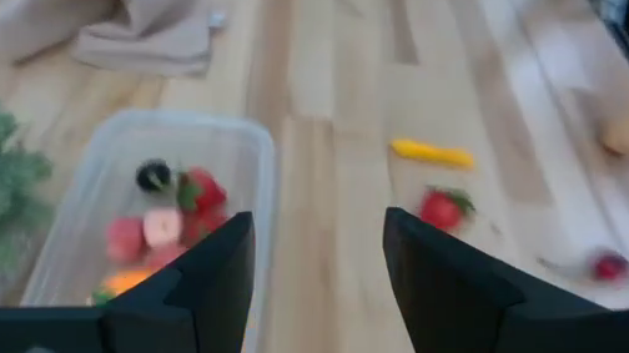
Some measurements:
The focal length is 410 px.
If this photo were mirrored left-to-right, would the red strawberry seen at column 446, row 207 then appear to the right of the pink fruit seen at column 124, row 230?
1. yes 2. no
2
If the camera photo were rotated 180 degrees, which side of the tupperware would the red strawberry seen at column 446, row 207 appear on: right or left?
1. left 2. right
1
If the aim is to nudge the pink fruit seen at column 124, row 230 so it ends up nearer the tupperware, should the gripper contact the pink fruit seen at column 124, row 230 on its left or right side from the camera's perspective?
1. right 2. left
2
